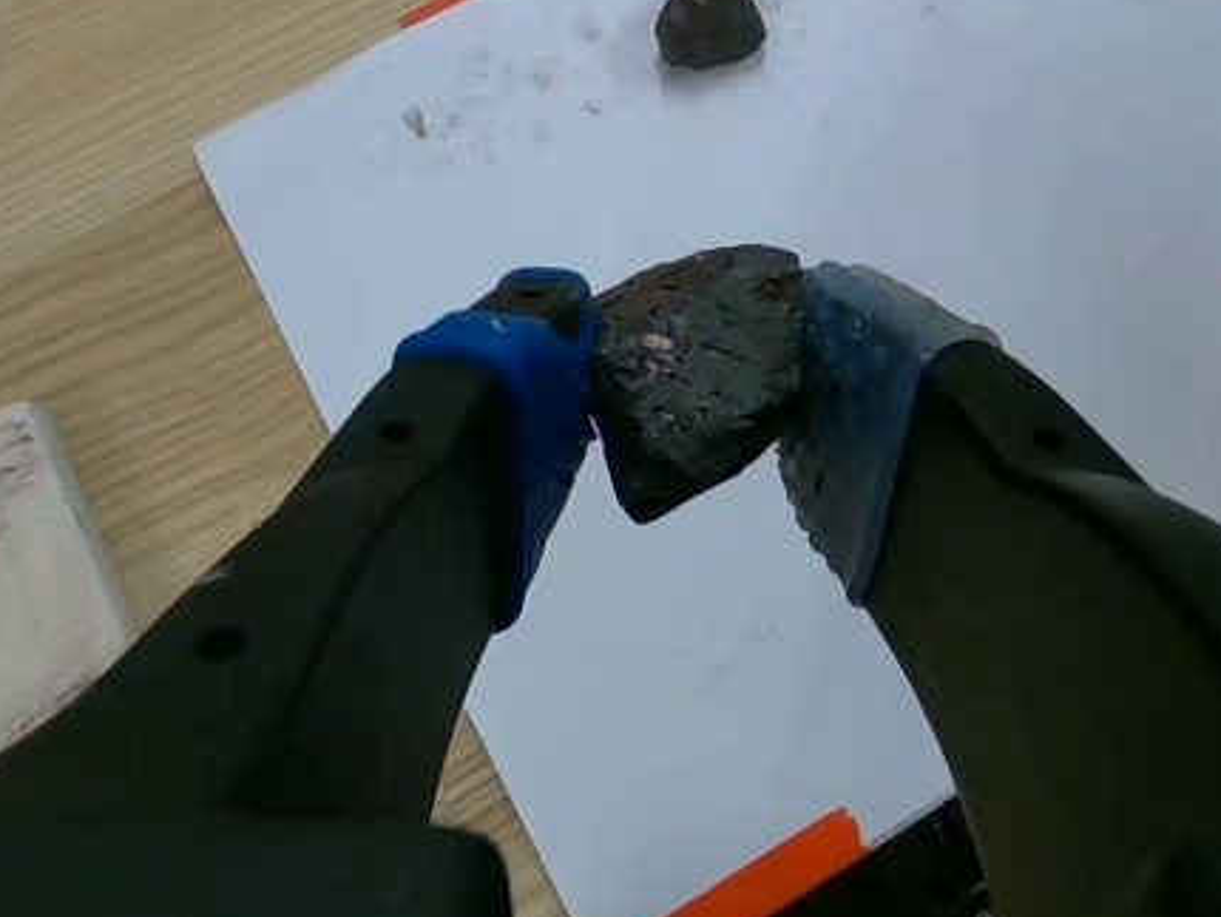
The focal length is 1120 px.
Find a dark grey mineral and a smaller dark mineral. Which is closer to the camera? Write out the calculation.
Dark grey mineral: at (697, 370), depth ≈ 13.0 cm
Smaller dark mineral: at (708, 29), depth ≈ 25.8 cm
Depths: 13.0 < 25.8
Answer: dark grey mineral
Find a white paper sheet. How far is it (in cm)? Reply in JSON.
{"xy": [1125, 66], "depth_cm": 26.1}
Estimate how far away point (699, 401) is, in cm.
12.9
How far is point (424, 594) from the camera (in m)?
0.10
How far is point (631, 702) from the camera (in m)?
0.22
